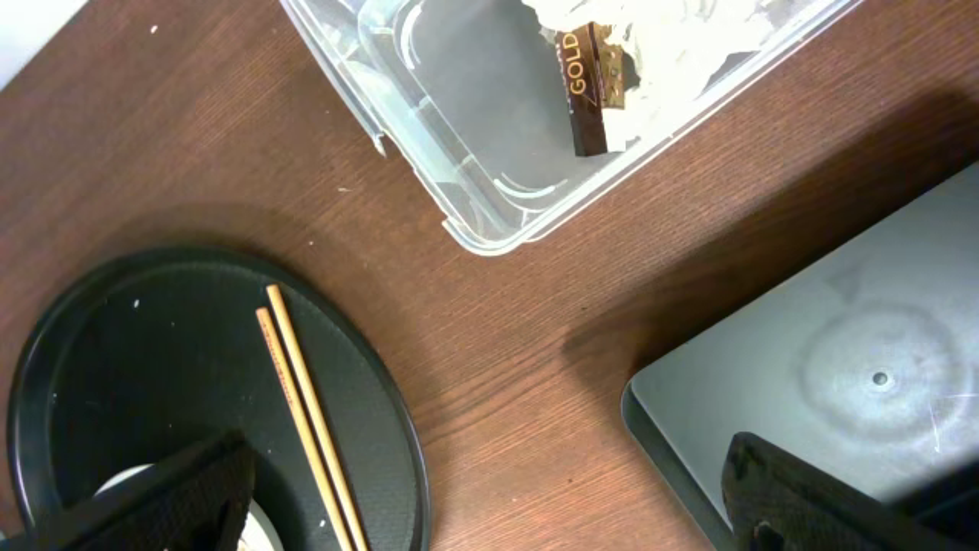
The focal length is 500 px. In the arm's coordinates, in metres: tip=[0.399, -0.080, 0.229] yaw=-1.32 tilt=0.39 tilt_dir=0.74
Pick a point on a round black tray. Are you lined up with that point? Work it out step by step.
Round black tray: pixel (147, 372)
Going straight down, the gripper lands at: (555, 298)
Gap right in the image ≈ -0.320 m
Gap up in the image ≈ -0.070 m
Image right, in the arm's axes = (cos(yaw), sin(yaw)) = (cos(-1.32), sin(-1.32)) = (0.248, -0.969)
Image up, in the arm's axes = (-sin(yaw), cos(yaw)) = (0.969, 0.248)
Move = gap right * image right + gap up * image up = -0.320 * (0.248, -0.969) + (-0.070) * (0.969, 0.248) = (-0.147, 0.293) m
New position = tip + move = (0.399, -0.080) + (-0.147, 0.293) = (0.252, 0.213) m
Distance to move = sqrt((-0.147)^2 + 0.293^2) = 0.328 m
Lined up (within 0.02 m)? 0.328 >= 0.02, so no
